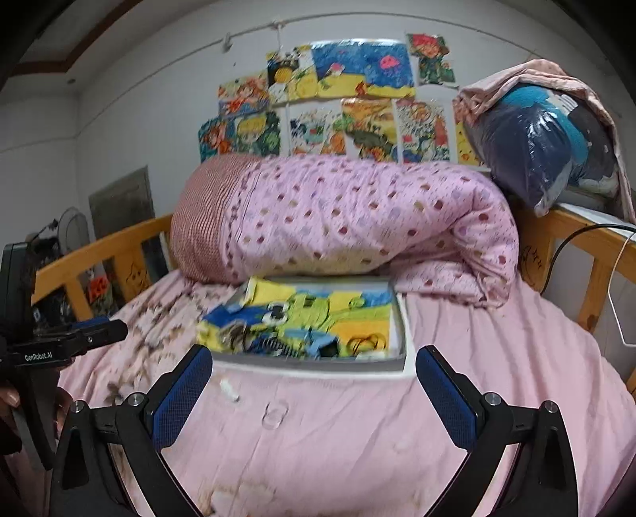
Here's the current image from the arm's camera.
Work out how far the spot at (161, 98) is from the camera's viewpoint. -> 103.5 centimeters.
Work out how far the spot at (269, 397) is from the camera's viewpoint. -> 30.8 centimeters.
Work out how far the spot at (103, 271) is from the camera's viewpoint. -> 167.2 centimeters.
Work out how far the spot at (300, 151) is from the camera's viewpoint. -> 111.0 centimeters.
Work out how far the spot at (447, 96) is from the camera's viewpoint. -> 85.5 centimeters.
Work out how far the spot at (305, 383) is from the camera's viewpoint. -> 32.9 centimeters.
